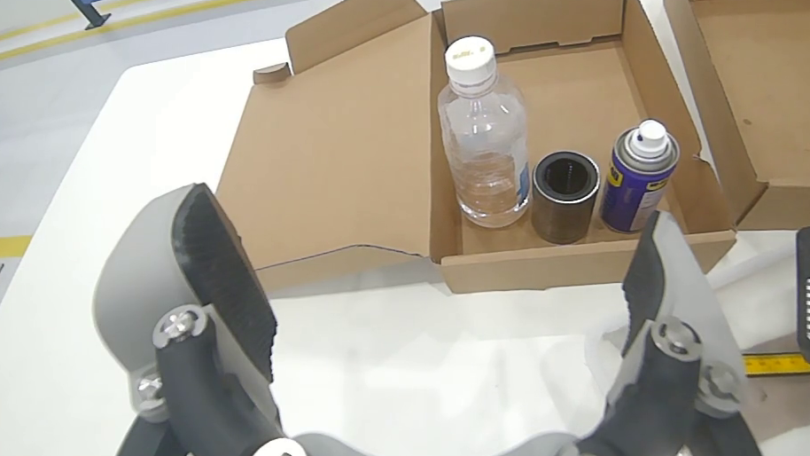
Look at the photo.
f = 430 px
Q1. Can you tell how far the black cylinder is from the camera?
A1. The depth is 31.7 centimetres.

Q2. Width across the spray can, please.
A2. Just about 4.3 centimetres.

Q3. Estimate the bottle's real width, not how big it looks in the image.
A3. Looks like 6.4 centimetres.

